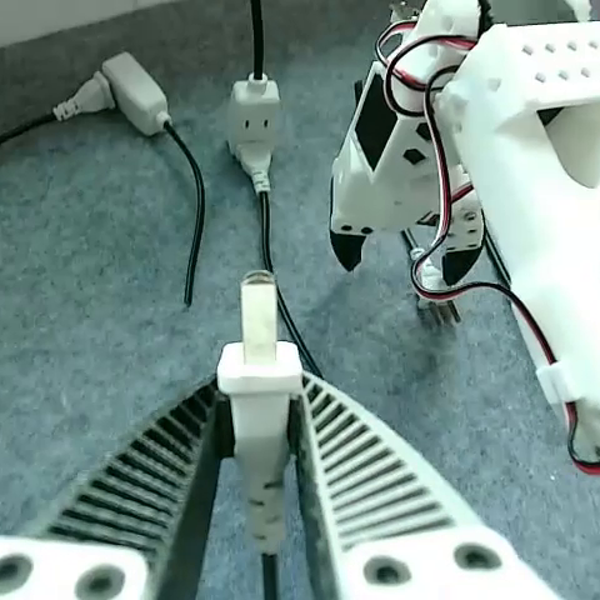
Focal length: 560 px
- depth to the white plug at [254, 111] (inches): 13.8
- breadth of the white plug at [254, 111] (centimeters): 3.0
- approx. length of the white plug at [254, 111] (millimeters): 59
